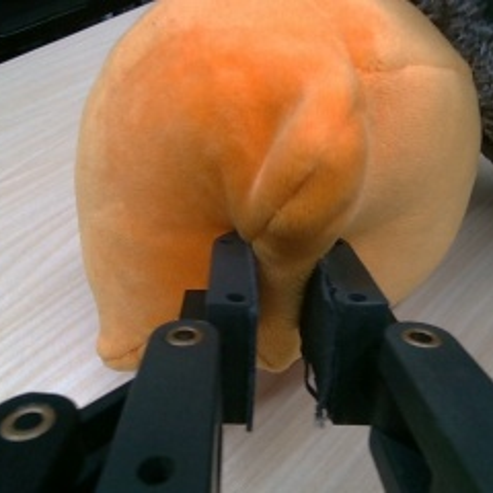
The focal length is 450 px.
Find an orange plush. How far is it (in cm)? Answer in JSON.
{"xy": [280, 116], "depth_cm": 9.6}
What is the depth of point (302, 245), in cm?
8.9
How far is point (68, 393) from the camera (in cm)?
16.4
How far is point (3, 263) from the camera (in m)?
0.21
